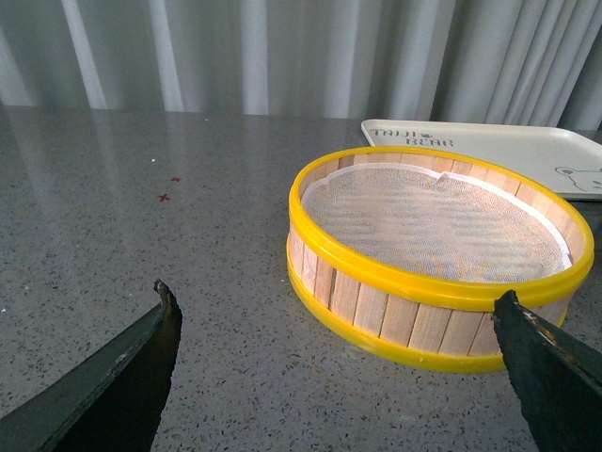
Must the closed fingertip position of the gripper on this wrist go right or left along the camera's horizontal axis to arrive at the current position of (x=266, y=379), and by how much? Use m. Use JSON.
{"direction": "left", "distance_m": 0.030}

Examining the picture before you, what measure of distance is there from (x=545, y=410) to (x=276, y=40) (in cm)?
67.1

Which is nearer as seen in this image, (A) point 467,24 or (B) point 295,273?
(B) point 295,273

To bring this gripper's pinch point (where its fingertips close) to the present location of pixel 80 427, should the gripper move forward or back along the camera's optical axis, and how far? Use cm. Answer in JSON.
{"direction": "back", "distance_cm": 4.2}

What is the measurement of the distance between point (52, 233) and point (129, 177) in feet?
0.431

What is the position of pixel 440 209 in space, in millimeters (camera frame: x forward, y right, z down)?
(351, 131, -21)

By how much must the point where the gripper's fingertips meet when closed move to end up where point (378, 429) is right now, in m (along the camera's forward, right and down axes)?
(0.096, 0.031, 0.087)

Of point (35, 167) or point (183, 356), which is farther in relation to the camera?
point (35, 167)

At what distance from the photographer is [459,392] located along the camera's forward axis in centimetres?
22.0

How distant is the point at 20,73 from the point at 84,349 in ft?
2.141

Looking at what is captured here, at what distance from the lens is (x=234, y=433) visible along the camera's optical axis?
0.632ft

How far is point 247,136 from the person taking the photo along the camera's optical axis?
613mm

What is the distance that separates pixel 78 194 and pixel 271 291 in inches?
10.62

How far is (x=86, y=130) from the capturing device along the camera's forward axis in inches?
23.76

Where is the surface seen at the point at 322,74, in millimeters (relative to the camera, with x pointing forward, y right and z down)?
(685, 39, -286)

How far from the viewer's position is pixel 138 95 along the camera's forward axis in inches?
27.65

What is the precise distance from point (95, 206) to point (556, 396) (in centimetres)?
41.6

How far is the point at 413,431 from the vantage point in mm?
198

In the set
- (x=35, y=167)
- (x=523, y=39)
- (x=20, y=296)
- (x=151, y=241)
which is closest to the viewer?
(x=20, y=296)

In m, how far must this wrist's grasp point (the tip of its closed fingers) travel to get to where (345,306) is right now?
0.140

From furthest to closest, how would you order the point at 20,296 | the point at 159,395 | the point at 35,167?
the point at 35,167 → the point at 20,296 → the point at 159,395

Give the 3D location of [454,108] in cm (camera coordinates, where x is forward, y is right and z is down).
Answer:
(70.5, 29.1, -23.2)

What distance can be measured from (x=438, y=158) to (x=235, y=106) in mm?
464

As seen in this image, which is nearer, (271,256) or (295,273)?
(295,273)

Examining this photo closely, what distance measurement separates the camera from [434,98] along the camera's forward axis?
0.694 meters

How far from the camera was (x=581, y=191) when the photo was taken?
1.562ft

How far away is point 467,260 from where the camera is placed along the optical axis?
28.4cm
